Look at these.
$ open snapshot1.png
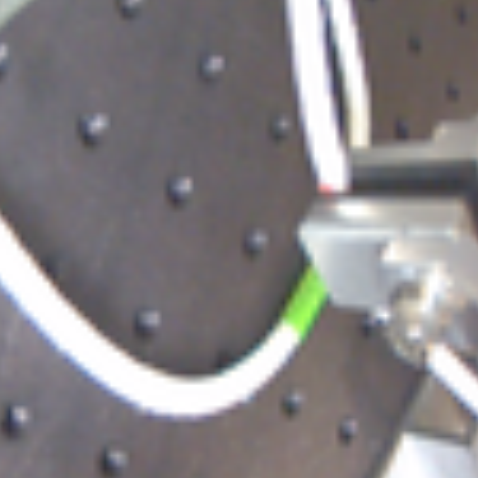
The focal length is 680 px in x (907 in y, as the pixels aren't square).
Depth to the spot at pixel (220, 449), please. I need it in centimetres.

Approx. 15.8 cm.

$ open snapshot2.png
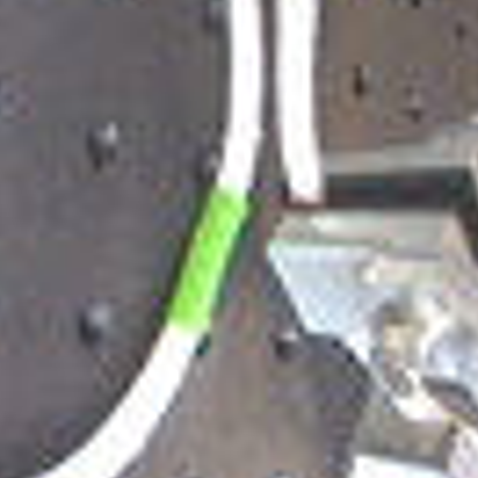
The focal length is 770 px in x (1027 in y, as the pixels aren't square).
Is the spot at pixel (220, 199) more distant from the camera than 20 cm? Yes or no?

No.

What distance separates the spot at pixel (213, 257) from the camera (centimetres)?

Approx. 14.0 cm.

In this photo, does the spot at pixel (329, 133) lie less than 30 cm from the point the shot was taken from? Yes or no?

Yes.

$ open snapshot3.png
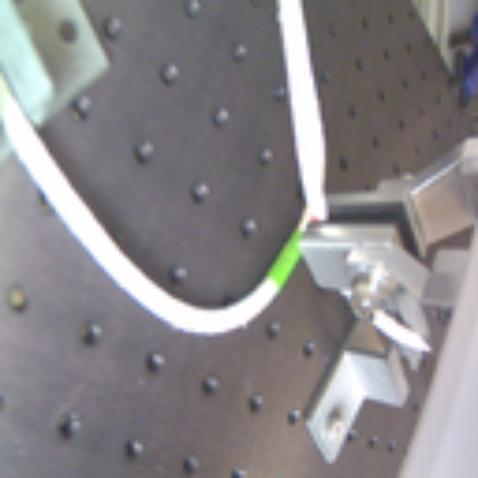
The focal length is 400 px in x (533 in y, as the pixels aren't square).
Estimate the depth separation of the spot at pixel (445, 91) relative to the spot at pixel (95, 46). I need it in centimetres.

Approx. 16.3 cm.

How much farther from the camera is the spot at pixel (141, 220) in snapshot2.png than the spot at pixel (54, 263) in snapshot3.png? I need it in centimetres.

2.6 cm.

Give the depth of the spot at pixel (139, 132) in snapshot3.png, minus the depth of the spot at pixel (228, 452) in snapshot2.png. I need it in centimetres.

-2.2 cm.

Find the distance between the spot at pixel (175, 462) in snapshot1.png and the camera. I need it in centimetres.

Approx. 15.0 cm.

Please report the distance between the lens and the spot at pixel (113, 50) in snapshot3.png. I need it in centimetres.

Approx. 12.1 cm.

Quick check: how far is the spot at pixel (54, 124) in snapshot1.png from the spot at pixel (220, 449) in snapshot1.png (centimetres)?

Approx. 6.9 cm.

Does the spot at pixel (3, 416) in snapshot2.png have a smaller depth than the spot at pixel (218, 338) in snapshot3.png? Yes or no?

Yes.

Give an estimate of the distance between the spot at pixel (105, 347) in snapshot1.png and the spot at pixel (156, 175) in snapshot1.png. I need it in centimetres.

Approx. 3.1 cm.

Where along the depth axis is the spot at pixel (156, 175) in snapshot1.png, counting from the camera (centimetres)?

Approx. 14.7 cm.

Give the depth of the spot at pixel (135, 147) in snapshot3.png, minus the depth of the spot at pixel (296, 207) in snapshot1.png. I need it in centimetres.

-4.7 cm.

